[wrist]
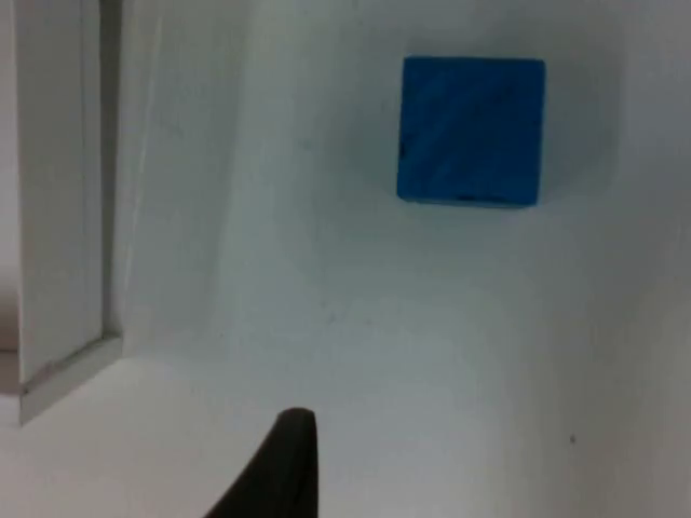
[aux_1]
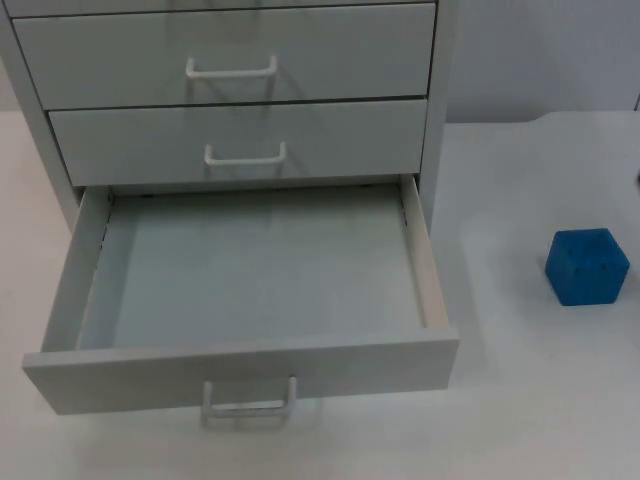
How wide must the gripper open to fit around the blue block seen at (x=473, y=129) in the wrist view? Around 50 millimeters across.
